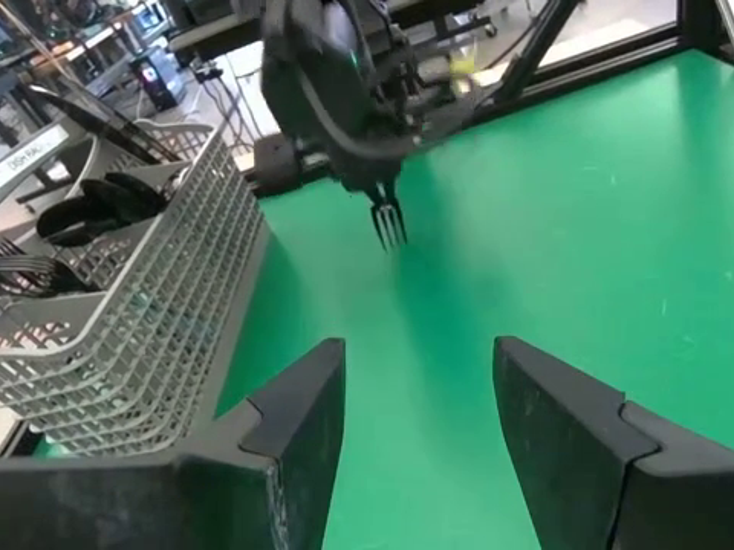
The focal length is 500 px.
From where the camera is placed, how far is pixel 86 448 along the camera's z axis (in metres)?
0.34

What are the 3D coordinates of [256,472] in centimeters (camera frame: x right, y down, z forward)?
(-1.2, 2.2, 5.4)

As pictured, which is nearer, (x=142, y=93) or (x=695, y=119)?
(x=695, y=119)

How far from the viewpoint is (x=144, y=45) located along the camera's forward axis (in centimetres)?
450.1

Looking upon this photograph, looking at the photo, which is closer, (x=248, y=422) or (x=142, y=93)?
(x=248, y=422)

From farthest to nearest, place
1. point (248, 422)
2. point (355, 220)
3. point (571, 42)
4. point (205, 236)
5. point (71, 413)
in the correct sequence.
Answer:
point (571, 42), point (355, 220), point (205, 236), point (71, 413), point (248, 422)

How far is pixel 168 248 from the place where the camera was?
38.3 cm

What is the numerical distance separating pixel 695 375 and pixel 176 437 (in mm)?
333

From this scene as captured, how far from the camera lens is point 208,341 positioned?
0.41m

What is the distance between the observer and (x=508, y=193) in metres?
0.47

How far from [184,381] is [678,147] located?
45.9 centimetres

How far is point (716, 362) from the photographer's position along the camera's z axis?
0.909 feet

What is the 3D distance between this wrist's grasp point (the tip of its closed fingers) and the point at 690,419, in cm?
22.7

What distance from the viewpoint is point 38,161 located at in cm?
39.4

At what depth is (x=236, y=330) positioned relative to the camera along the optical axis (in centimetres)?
45.2

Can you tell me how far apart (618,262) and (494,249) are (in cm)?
9.8

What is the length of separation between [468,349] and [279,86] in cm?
21.2

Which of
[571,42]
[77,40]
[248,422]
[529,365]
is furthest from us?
[77,40]

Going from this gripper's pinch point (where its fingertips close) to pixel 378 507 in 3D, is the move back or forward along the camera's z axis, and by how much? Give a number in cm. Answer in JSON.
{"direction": "forward", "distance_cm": 17.7}

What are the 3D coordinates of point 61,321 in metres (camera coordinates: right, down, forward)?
(-0.208, 0.032, 0.341)

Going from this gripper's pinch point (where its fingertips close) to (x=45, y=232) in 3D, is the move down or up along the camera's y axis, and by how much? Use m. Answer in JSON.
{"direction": "up", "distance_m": 0.051}

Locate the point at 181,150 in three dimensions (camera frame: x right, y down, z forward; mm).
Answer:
(-191, -128, 515)

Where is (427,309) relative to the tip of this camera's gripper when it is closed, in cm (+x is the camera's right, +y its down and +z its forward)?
(3.5, 0.7, 28.5)

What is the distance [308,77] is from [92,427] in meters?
0.26

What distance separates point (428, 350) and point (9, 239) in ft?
1.01

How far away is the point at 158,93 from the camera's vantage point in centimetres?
429.4

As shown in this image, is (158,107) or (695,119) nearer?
(695,119)
